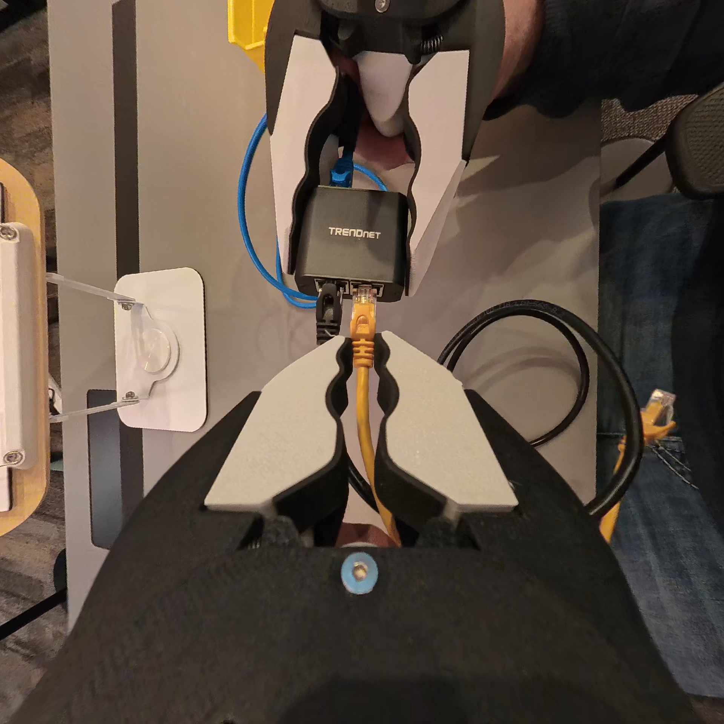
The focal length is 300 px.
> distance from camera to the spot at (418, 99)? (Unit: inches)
The depth is 5.2 in.
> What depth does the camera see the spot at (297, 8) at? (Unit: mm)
That's 133 mm.
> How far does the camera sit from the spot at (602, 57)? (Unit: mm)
About 192 mm from the camera.
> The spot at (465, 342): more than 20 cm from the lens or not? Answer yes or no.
yes
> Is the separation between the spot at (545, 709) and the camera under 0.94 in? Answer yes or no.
no
